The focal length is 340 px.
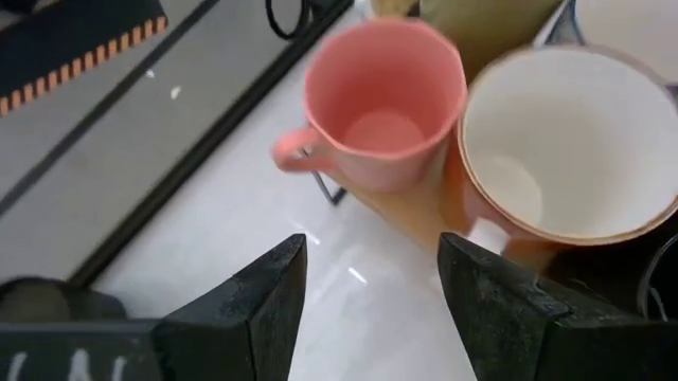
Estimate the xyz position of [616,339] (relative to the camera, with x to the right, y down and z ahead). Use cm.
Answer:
(3.7, 1.9, 4.5)

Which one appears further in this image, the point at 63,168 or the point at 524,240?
the point at 63,168

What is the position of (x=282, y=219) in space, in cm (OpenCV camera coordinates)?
(-7.5, 3.2, 43.5)

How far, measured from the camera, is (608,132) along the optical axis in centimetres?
14.3

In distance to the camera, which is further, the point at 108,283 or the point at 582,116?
the point at 108,283

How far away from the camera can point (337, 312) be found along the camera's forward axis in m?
0.40

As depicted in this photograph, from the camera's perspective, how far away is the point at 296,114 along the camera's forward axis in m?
0.47

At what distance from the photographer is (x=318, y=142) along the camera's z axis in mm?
190

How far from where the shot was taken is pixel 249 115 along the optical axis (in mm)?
477

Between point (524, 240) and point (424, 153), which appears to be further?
point (424, 153)

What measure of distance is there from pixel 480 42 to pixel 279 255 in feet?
0.58

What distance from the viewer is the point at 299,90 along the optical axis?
18.75 inches

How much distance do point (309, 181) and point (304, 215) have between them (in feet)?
0.15

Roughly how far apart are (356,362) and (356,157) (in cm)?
28.7

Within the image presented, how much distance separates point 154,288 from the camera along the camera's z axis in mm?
426

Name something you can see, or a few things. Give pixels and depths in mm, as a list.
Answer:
- smooth pink ceramic mug [382, 106]: 256 mm

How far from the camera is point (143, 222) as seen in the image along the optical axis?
45.1cm

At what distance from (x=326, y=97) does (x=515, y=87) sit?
0.10m
